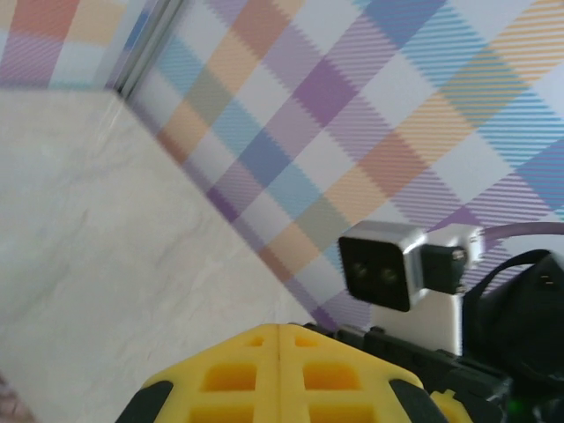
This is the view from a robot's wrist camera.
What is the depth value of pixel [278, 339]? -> 79 mm from the camera.
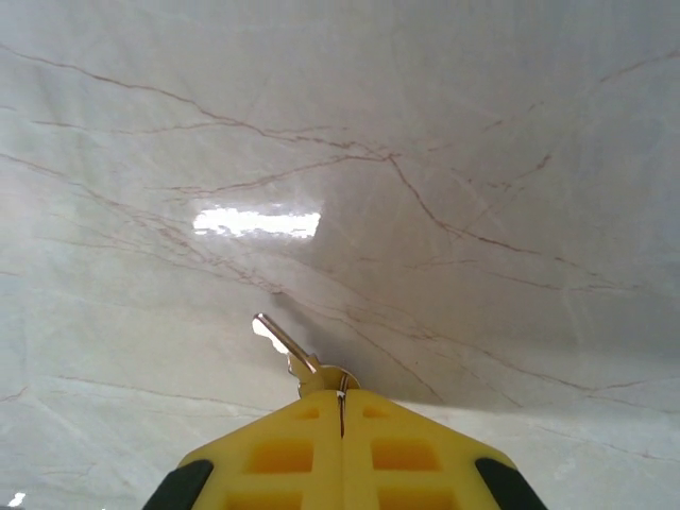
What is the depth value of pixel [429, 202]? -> 73 mm from the camera.
